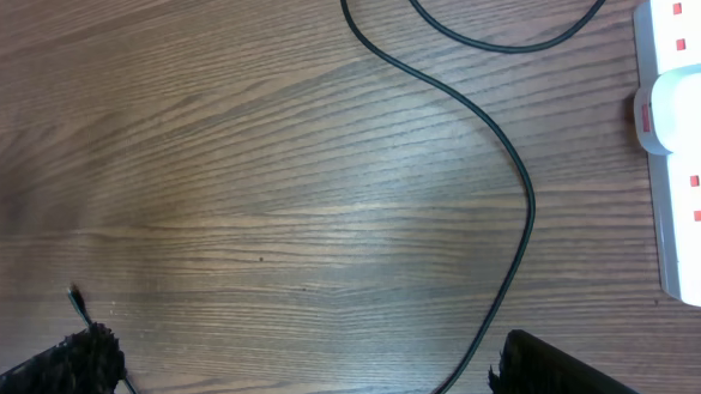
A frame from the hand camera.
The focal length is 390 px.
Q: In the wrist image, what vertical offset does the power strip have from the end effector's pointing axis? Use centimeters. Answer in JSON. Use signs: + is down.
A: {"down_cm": -7.8}
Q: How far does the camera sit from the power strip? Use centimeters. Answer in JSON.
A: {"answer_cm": 24.1}
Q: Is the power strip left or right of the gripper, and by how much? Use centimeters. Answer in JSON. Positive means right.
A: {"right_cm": 22.0}
